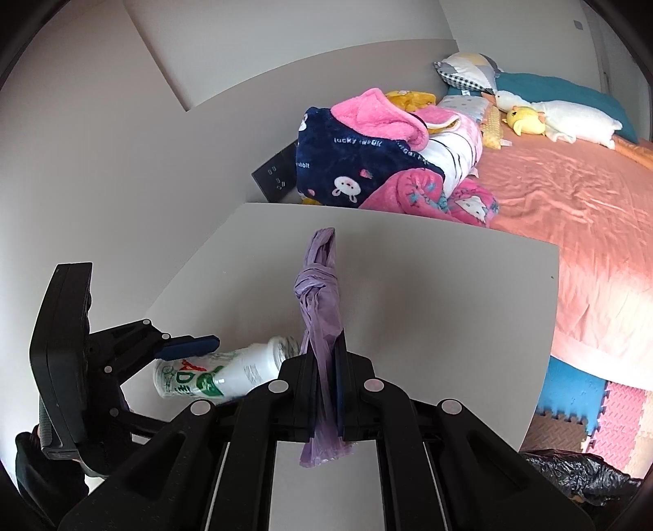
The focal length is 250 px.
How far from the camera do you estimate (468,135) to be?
1.812 feet

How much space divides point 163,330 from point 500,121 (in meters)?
1.454

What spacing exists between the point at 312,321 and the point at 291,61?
0.608m

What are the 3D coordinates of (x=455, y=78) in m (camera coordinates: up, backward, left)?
(1.159, -0.985, -0.760)

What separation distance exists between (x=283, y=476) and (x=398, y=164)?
16.55 inches

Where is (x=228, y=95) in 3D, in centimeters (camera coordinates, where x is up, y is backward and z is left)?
(34.2, -36.1, 18.7)

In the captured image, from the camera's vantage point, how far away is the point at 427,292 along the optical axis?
0.611 feet

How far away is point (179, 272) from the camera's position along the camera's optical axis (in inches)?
15.53

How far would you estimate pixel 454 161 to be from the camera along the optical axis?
48.7 centimetres

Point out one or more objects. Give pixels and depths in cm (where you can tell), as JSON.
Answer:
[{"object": "bed", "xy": [571, 213]}, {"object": "black bag", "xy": [579, 474]}, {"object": "knotted purple plastic bag", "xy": [320, 310], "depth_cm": 13.2}]

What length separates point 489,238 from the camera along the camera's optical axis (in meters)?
0.191

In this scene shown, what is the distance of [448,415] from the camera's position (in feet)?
0.199

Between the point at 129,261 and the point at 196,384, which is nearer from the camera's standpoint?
the point at 196,384

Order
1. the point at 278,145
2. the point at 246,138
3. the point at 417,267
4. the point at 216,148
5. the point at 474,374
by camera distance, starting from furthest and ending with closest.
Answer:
the point at 278,145
the point at 246,138
the point at 216,148
the point at 417,267
the point at 474,374

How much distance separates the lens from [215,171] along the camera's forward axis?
0.400 m

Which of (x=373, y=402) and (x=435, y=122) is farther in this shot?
(x=435, y=122)

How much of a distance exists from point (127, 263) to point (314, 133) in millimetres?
403

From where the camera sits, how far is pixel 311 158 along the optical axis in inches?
17.15
